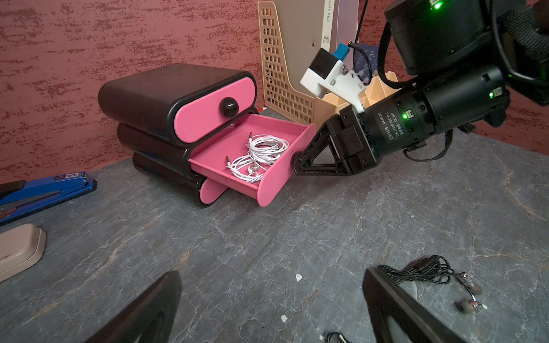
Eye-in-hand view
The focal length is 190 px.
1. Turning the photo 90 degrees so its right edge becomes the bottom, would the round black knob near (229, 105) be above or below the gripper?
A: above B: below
A
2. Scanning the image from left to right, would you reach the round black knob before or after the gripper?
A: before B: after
A
